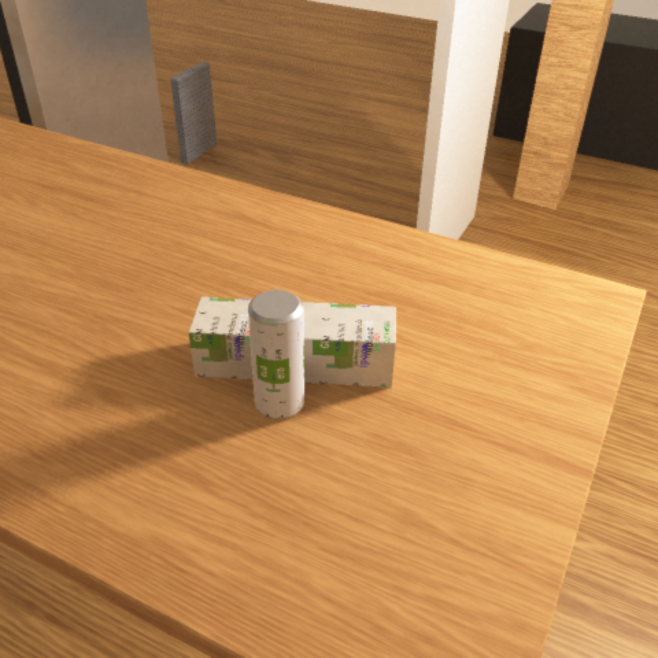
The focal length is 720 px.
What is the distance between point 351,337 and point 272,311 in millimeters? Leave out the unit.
115
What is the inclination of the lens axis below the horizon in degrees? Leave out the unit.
39
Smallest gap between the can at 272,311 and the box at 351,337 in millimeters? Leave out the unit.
7
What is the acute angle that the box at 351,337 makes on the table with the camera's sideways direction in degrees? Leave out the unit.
4
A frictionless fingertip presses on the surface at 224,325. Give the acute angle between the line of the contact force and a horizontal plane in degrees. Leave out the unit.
90
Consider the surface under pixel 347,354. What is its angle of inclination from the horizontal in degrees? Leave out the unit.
90
